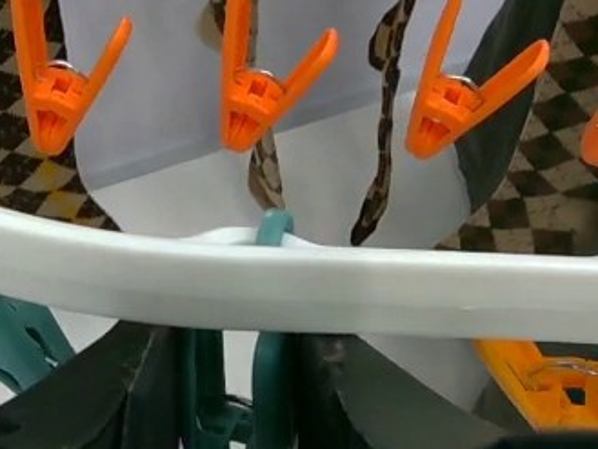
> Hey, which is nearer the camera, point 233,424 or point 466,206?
point 233,424
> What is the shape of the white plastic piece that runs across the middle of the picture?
It is a long, slightly curved bar.
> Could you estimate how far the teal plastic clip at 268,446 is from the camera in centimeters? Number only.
12.8
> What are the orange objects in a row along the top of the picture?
Plastic spring clips
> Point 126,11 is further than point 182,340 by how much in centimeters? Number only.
49.2
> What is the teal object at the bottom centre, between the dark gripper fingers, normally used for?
Pinching and holding things, such as laundry
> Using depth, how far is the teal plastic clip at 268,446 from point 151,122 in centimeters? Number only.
63.9
